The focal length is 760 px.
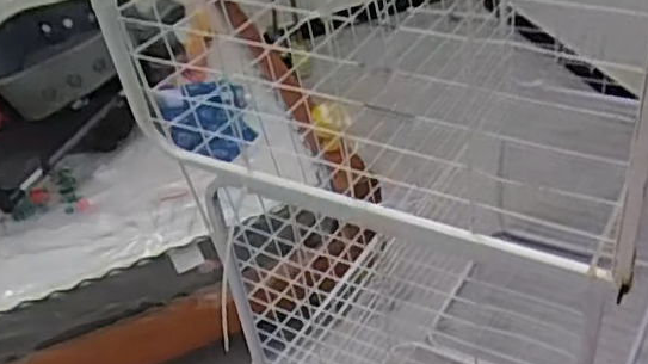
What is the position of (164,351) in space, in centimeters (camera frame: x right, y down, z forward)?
(-37.4, 40.0, 177.5)

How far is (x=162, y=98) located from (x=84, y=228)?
0.829 meters

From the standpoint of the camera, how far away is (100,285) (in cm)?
157.3

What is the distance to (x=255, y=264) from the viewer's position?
103.2 centimetres

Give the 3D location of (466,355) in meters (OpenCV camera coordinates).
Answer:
(0.360, 0.439, 1.878)

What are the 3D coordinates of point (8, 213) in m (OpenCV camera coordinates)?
(-0.660, 0.070, 1.637)

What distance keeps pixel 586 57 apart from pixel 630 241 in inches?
44.37

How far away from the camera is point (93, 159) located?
69.47 inches

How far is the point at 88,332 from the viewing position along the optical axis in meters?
1.637

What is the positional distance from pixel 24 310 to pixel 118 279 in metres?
0.188

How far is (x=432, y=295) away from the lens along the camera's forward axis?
6.605ft

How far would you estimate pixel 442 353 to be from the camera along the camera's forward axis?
1894 millimetres

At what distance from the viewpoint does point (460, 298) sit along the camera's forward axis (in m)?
2.025

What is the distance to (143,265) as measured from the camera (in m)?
1.591

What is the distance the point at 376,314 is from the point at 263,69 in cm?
100.1

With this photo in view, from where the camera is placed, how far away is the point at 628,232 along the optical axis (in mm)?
648

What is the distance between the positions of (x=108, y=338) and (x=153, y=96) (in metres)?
0.921
